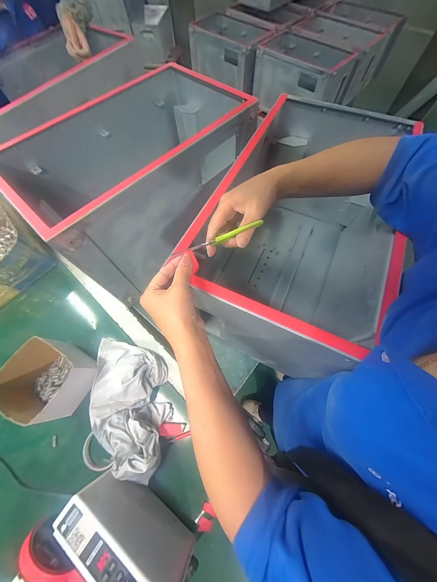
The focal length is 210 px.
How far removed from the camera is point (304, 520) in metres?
0.177

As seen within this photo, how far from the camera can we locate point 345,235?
64.0 centimetres

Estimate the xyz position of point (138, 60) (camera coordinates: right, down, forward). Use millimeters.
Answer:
(-252, -725, 655)

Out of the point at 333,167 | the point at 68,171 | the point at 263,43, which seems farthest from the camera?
the point at 263,43

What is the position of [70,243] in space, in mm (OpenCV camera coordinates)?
(-253, -81, 355)

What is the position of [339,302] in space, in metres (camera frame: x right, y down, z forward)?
(0.270, 0.025, 0.464)

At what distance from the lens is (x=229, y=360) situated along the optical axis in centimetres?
53.9

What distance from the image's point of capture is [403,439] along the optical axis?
0.547 ft

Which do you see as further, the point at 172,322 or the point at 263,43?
the point at 263,43

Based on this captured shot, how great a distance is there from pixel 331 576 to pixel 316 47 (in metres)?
2.270

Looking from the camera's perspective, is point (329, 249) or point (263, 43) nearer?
point (329, 249)

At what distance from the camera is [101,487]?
368mm

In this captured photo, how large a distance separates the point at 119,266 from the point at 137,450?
38.9cm

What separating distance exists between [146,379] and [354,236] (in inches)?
25.69

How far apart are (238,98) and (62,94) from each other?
1.548ft

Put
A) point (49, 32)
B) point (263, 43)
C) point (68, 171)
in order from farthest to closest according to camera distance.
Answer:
point (263, 43) → point (49, 32) → point (68, 171)

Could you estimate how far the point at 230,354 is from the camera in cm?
54.6

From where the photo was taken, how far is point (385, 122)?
0.452 meters

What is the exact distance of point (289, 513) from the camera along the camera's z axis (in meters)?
0.183

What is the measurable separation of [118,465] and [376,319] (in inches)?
20.43

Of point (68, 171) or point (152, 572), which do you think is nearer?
point (152, 572)

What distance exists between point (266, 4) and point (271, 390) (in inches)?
103.39

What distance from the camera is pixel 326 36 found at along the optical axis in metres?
1.396
